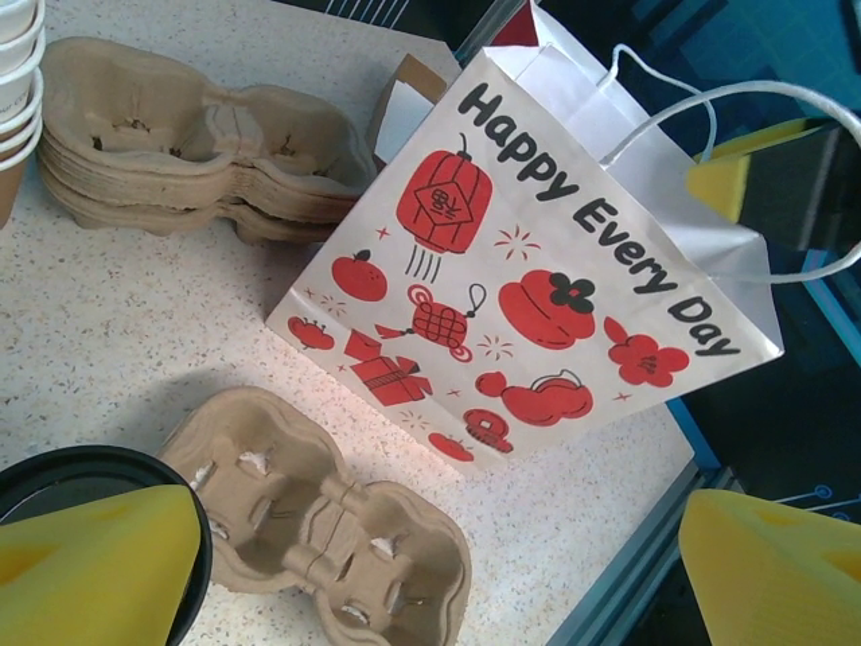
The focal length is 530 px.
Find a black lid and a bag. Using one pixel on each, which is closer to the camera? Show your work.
Black lid: at (61, 478), depth: about 18.6 cm
Bag: at (515, 295), depth: about 29.7 cm
Compare the depths: 18.6 < 29.7
Closer: black lid
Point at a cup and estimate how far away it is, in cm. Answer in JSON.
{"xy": [28, 37], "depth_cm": 20.6}
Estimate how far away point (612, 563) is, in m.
0.500
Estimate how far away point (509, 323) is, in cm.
31.1
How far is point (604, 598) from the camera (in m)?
0.473
